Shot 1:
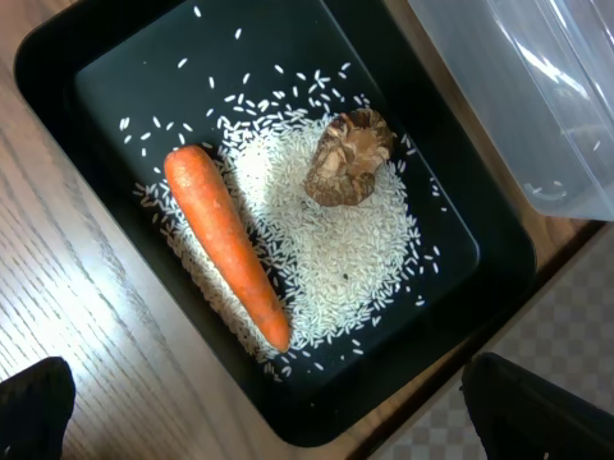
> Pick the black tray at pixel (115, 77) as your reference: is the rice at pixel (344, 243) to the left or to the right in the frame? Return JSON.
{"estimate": "right"}
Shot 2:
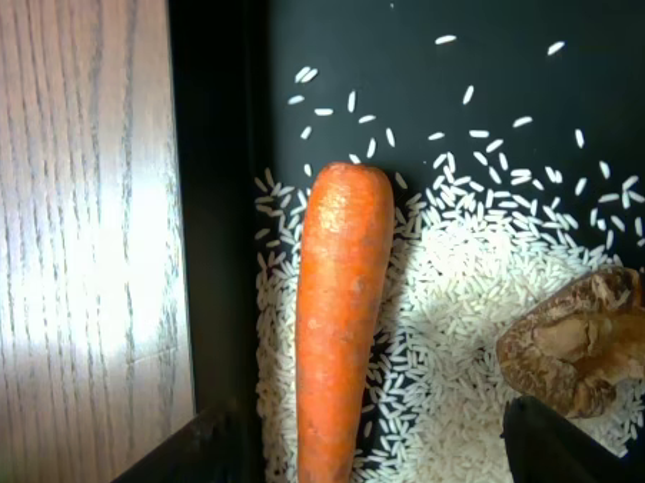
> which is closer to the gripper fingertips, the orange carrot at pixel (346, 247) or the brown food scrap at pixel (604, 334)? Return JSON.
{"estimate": "orange carrot"}
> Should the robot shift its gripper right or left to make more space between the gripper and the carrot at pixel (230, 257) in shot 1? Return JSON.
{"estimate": "right"}
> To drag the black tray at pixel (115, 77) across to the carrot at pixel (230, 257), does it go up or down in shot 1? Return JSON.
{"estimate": "down"}
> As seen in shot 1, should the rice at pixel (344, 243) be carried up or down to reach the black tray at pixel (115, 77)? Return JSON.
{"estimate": "up"}
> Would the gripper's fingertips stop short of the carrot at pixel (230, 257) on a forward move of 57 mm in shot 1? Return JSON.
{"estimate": true}
